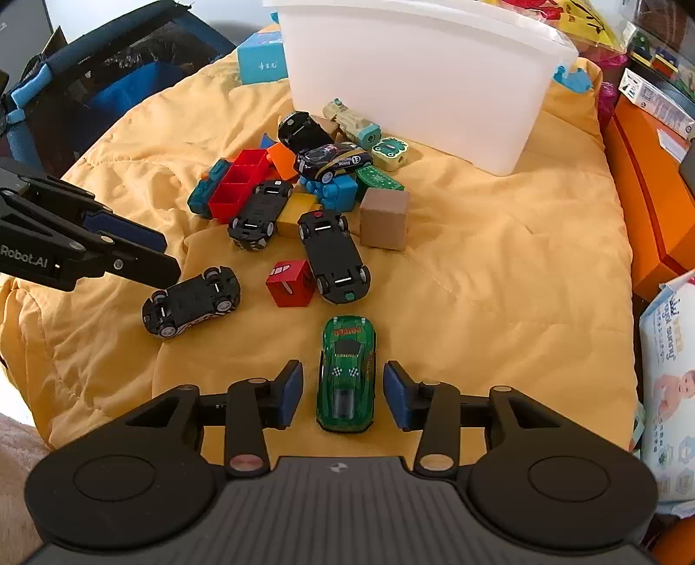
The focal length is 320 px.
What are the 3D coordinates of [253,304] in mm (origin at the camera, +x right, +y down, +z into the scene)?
(-56, 8, 192)

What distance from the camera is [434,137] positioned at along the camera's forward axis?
260 mm

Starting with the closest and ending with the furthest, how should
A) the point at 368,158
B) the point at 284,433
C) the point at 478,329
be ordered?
the point at 284,433
the point at 478,329
the point at 368,158

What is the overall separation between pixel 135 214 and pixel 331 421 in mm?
231

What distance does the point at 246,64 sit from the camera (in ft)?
1.123

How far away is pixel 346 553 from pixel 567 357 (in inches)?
7.46

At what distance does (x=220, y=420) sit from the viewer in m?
0.086

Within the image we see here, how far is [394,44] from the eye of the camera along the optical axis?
0.199 metres

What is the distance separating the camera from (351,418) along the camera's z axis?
0.477 feet

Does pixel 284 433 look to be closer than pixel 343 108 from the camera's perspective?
Yes

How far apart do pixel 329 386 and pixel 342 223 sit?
0.100 metres

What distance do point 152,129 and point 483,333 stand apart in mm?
408

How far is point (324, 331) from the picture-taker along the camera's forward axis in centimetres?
17.1

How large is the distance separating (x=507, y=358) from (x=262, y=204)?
18.9 cm

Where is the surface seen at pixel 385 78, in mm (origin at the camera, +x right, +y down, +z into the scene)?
(34, -181, 231)

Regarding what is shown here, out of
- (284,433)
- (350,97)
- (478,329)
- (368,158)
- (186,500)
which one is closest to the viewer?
(186,500)

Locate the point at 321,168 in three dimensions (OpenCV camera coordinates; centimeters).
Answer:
(-1.6, -8.2, 20.7)

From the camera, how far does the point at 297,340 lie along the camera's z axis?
180 millimetres

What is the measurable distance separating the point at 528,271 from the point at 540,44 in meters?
0.160

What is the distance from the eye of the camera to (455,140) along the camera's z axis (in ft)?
0.823

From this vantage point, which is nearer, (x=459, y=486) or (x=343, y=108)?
(x=459, y=486)

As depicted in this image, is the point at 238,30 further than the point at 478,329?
Yes

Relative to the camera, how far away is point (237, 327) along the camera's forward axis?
0.604 feet
